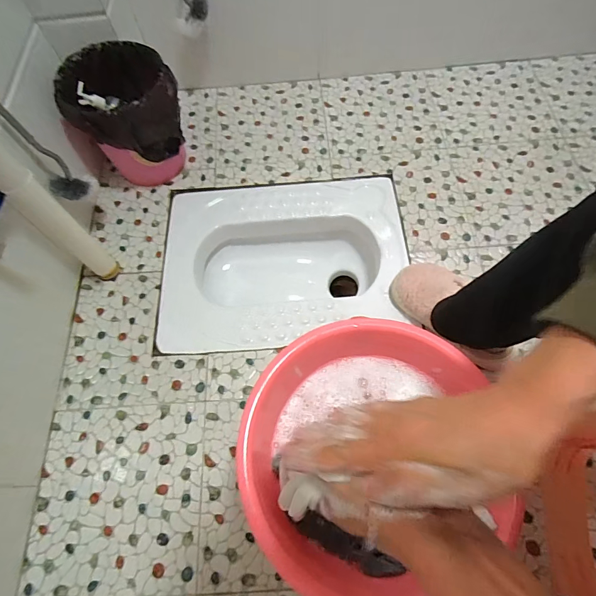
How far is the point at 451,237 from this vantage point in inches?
33.69

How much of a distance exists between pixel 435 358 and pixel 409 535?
28.8 cm

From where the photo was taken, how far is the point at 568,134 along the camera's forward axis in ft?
3.17

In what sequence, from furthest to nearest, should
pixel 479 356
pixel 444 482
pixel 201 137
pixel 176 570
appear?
pixel 201 137 → pixel 479 356 → pixel 176 570 → pixel 444 482

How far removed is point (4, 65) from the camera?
0.79m

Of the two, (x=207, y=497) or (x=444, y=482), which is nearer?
(x=444, y=482)

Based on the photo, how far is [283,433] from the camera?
1.661ft

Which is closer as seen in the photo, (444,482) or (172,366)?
(444,482)

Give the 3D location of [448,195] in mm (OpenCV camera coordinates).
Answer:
(361, -246, 904)

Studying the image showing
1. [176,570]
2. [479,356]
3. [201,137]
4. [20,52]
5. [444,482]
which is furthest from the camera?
[201,137]

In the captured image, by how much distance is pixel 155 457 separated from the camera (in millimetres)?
692

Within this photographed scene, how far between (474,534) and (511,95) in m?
1.16

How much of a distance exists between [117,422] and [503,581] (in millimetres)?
690

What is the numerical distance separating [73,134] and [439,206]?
2.764 feet

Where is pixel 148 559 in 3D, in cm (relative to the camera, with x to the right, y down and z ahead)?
(-24.8, 43.3, 62.4)

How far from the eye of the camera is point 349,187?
93.7 cm

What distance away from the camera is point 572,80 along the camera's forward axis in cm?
103.4

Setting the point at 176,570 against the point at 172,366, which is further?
the point at 172,366

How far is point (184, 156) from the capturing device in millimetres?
1004

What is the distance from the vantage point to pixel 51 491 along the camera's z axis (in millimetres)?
675

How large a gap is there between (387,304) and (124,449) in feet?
1.92

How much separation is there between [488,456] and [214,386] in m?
0.60

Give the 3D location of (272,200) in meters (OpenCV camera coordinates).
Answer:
(-0.063, -0.240, 0.930)
